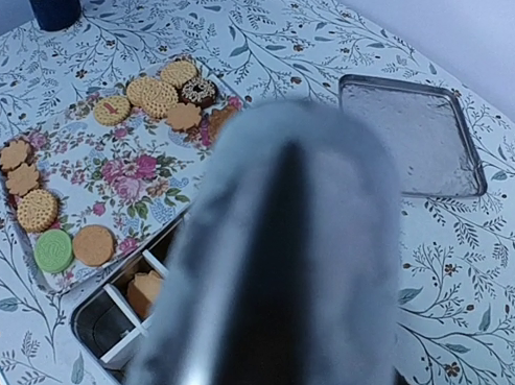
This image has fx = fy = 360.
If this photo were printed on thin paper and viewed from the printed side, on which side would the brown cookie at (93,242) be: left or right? left
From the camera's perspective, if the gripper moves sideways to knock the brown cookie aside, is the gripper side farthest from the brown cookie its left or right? right
